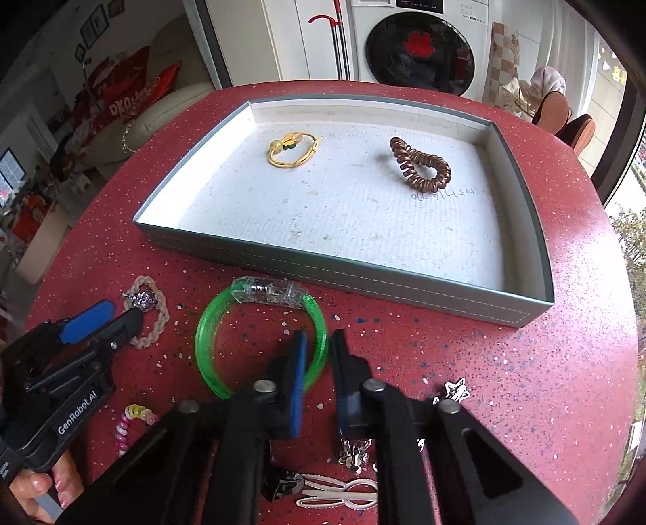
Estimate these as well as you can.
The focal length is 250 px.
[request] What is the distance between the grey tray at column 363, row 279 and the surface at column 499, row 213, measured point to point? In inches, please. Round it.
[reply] about 5 inches
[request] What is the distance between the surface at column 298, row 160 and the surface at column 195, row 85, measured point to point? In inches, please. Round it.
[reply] about 46 inches
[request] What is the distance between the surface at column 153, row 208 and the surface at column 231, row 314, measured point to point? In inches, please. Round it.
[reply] about 5 inches
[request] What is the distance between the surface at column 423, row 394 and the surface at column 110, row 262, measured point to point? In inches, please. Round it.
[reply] about 12 inches
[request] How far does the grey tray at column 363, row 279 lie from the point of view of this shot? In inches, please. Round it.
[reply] about 5 inches
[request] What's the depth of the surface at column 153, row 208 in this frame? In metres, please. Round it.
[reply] about 0.17 metres
